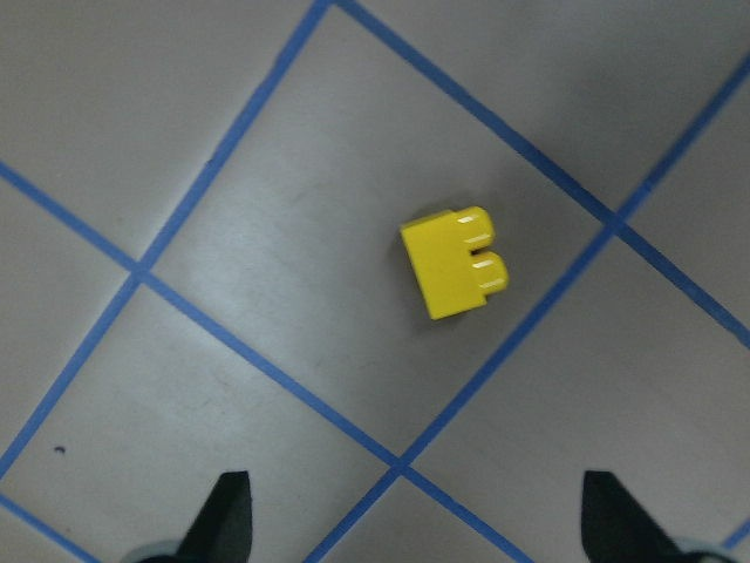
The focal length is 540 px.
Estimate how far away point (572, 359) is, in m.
0.384
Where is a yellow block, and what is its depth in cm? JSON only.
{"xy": [457, 276], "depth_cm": 34.9}
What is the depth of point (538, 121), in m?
0.351
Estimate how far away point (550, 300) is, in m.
0.376
